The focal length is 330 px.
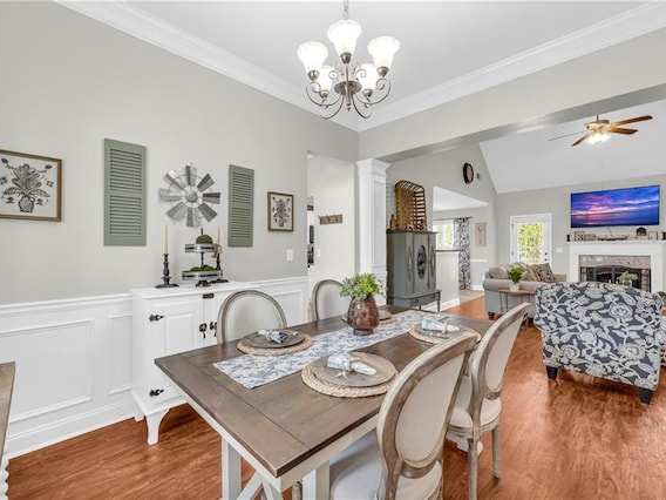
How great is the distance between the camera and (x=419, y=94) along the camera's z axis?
3.49 m

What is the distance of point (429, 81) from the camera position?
3277 millimetres

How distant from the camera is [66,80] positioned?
2.09 m

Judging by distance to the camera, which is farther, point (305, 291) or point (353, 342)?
point (305, 291)

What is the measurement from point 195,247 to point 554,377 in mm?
3391

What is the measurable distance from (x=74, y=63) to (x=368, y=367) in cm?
262

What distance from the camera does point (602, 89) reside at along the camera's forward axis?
8.35 feet

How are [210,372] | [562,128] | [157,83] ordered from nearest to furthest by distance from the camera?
[210,372] → [157,83] → [562,128]

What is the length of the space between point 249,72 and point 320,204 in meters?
1.95

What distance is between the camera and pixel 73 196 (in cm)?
210

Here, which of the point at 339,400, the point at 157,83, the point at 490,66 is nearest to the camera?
the point at 339,400

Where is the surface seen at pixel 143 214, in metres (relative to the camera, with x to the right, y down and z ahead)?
(-1.40, -0.26, 2.39)

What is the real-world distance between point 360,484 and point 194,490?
1093 mm

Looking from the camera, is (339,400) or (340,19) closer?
(339,400)

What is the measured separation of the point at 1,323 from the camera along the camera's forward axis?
6.16ft

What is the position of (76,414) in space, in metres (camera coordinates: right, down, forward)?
(-1.68, 1.08, 2.12)

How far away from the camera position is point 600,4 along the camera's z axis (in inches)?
90.5

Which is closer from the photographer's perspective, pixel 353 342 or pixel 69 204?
pixel 353 342

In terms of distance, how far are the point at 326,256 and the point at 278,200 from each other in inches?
55.2

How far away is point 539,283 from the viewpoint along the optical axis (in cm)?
518

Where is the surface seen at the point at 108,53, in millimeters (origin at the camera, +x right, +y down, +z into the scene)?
(-1563, -1366, 2257)

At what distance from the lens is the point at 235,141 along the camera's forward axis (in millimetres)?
2965

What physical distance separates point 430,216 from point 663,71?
4003mm
